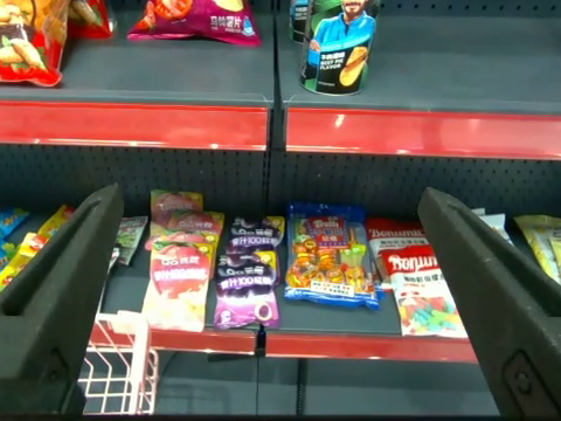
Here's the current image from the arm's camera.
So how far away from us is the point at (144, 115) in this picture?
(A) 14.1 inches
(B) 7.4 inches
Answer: A
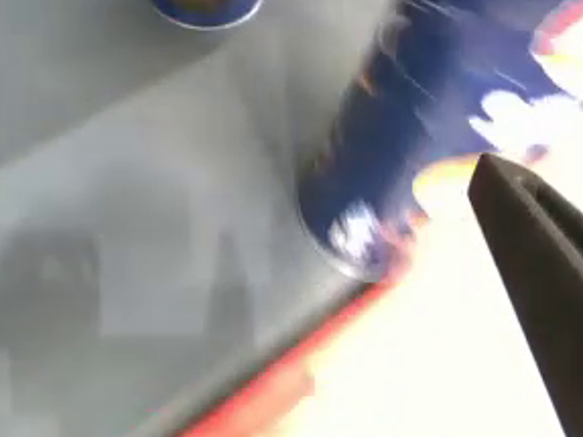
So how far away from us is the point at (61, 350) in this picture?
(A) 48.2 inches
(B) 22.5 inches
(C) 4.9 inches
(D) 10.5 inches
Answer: D
